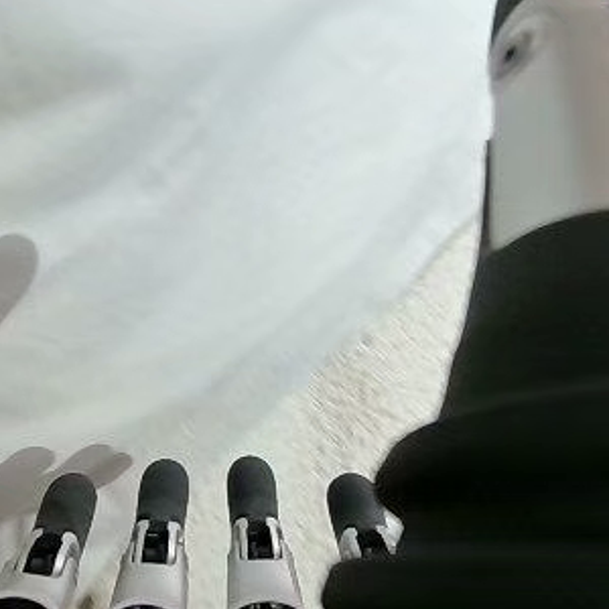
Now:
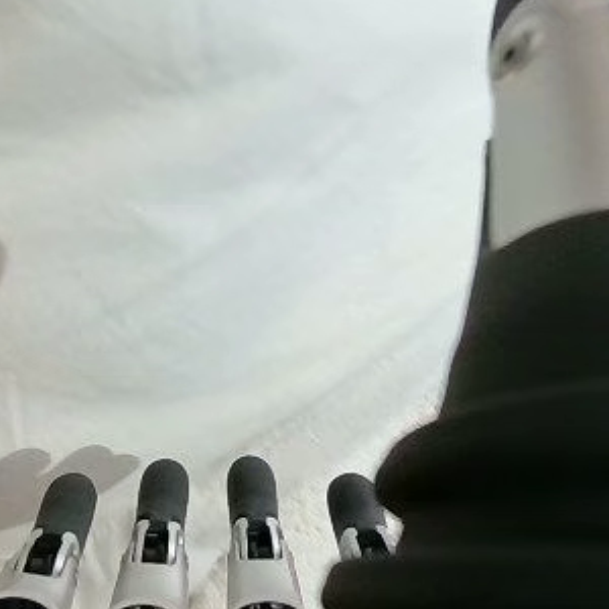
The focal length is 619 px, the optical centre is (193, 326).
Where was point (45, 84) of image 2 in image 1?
out of view
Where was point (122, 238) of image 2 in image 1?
out of view
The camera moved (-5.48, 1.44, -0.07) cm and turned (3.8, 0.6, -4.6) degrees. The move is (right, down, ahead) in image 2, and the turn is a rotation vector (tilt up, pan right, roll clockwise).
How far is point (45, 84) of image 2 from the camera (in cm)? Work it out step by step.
In image 1: out of view, so can't triangulate
Depth ≈ 18.0 cm
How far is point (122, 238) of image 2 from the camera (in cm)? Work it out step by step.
In image 1: out of view, so can't triangulate
Depth ≈ 20.9 cm
